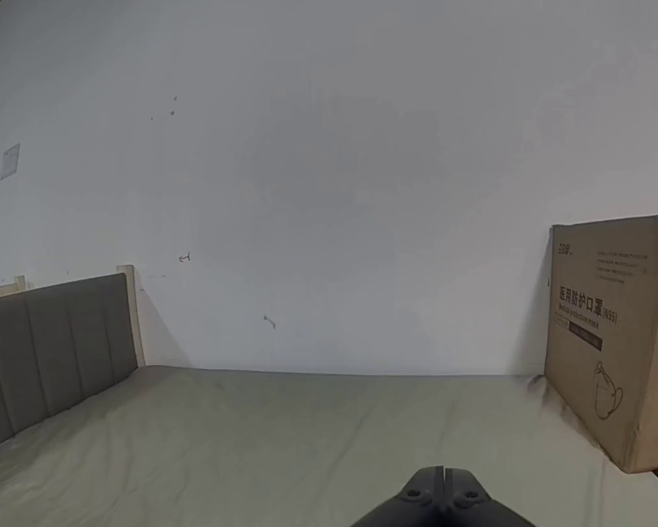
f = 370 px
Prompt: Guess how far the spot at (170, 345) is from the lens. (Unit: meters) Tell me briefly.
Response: Roughly 1.37 m.

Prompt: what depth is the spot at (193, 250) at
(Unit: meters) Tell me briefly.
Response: It's about 1.32 m away.

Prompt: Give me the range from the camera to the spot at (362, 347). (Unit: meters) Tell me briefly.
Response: Estimated at 1.18 m.

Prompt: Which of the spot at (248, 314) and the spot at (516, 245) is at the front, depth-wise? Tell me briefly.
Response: the spot at (516, 245)

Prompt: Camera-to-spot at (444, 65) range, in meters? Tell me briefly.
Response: I'd estimate 1.07 m.

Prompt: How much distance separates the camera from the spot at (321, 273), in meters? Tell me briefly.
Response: I'd estimate 1.20 m.

